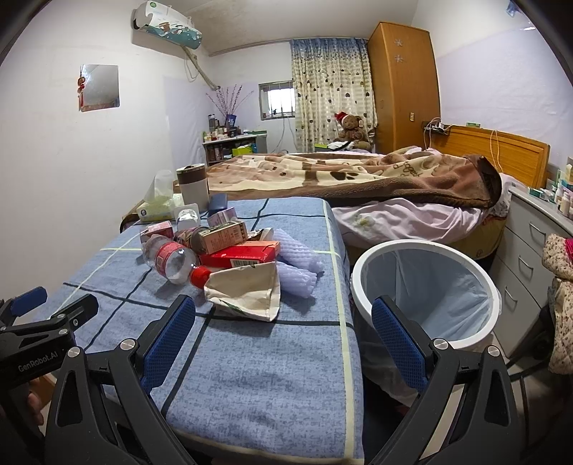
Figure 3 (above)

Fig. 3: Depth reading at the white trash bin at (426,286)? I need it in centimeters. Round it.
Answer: roughly 35 centimeters
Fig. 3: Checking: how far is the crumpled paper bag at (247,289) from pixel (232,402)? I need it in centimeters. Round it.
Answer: roughly 14 centimeters
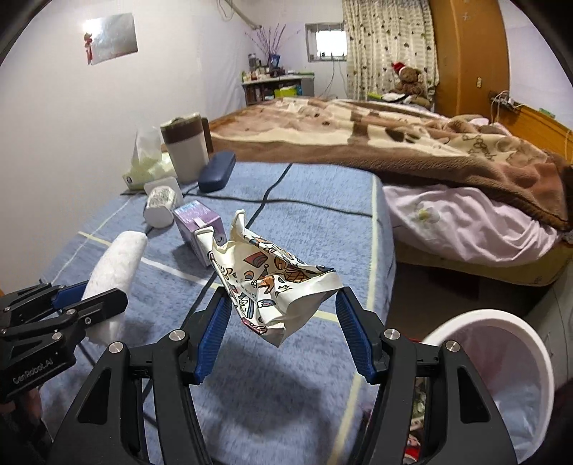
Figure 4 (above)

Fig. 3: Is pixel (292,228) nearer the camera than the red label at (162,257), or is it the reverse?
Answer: the red label at (162,257)
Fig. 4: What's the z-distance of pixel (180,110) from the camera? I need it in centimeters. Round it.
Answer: roughly 144 centimeters
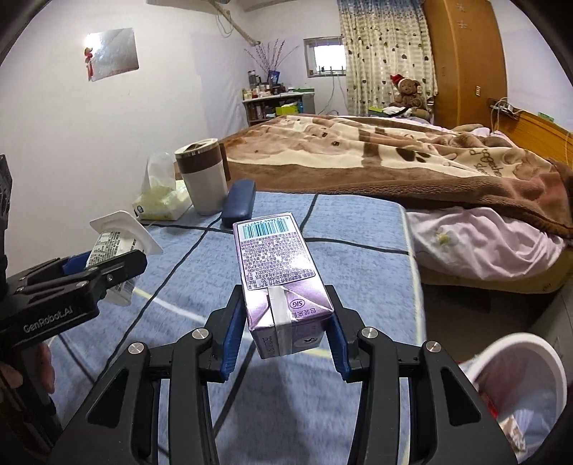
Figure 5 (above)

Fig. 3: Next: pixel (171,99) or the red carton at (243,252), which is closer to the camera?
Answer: the red carton at (243,252)
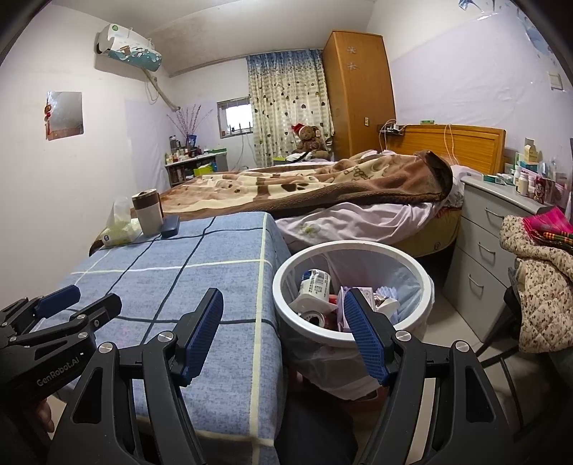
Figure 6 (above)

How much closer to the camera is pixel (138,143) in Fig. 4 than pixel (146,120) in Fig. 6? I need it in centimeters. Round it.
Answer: 154 centimeters
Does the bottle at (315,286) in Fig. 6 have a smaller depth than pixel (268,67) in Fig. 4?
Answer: yep
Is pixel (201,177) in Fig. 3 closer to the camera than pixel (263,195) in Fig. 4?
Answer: nope
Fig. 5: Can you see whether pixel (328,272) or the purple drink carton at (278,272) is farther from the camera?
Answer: pixel (328,272)
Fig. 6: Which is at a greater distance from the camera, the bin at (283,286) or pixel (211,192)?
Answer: pixel (211,192)
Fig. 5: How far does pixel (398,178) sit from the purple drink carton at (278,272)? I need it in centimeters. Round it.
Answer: roughly 58 centimeters
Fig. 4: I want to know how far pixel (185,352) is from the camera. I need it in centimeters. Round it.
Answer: roughly 7 centimeters
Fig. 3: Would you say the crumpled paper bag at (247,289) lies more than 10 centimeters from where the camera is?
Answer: yep
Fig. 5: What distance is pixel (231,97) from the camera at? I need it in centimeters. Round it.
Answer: roughly 195 centimeters
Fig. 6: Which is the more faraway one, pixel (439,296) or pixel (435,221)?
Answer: pixel (439,296)
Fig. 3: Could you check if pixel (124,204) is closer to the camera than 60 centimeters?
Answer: nope
